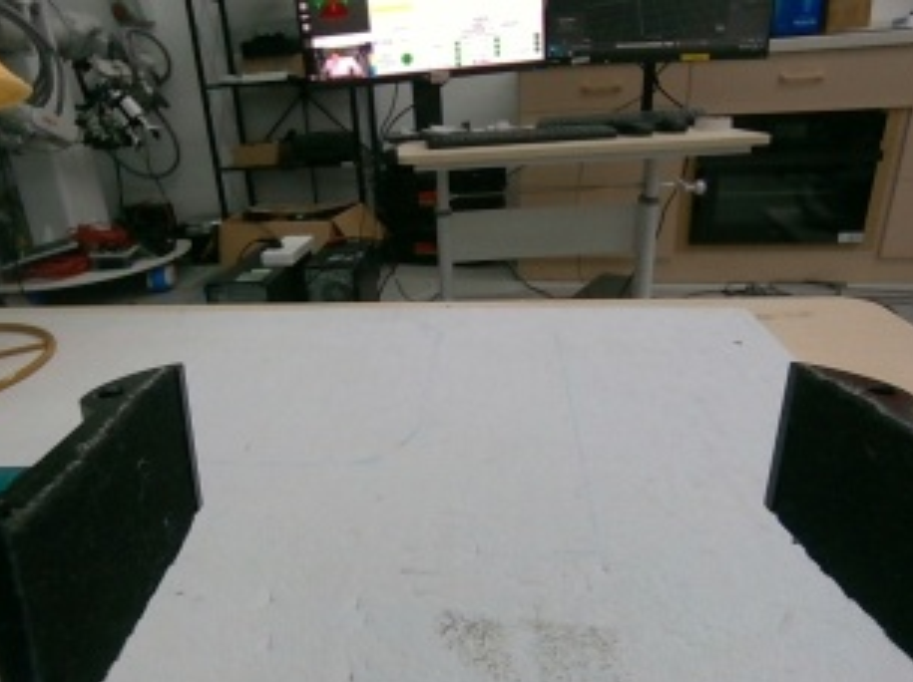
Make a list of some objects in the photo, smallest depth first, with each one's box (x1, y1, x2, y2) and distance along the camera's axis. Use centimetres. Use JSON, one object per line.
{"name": "black keyboard", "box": [422, 123, 617, 150], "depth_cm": 150.7}
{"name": "black keyboard", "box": [536, 108, 700, 135], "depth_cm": 154.9}
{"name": "computer monitor", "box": [293, 0, 545, 81], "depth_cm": 163.4}
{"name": "white standing desk", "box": [398, 129, 769, 299], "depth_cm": 180.6}
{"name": "wooden drawer cabinet", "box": [518, 66, 688, 123], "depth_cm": 237.0}
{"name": "cardboard box", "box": [219, 203, 386, 266], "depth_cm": 258.2}
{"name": "cardboard box", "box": [239, 54, 305, 78], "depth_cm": 293.7}
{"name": "cardboard box", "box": [233, 141, 284, 168], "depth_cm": 302.3}
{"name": "black metal shelf", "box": [186, 0, 380, 215], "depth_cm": 316.8}

